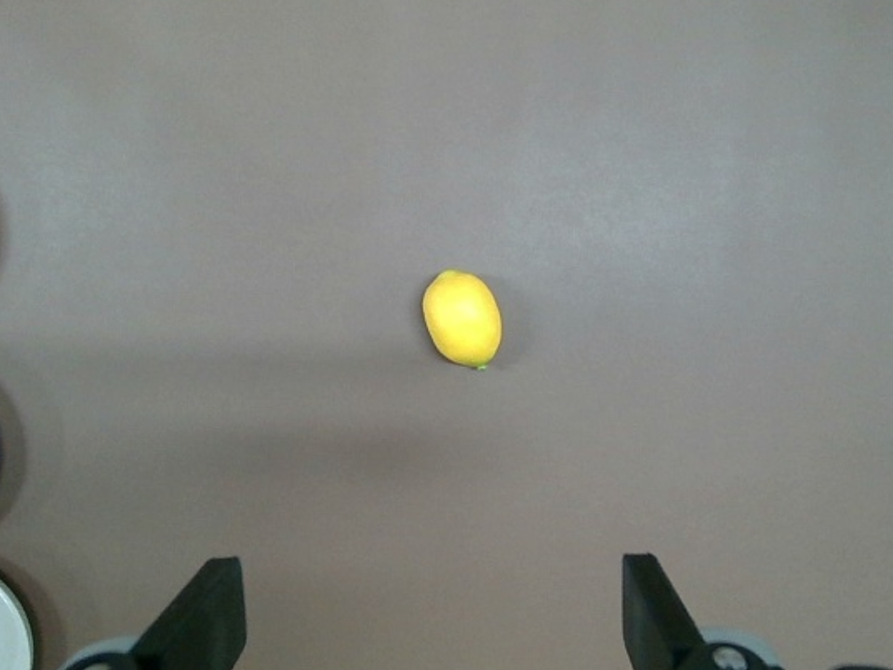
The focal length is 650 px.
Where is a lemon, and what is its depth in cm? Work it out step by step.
Location: (460, 309)
Endpoints: (462, 272), (462, 364)
Apparent size = 364 - 272 = 92 px
True size ≈ 7.9 cm
Distance from the camera = focal length · true size / apparent size = 650 · 7.9 / 92 = 55.8 cm
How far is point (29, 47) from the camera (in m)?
0.578
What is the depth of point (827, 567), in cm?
59.9
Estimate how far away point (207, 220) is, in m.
0.587
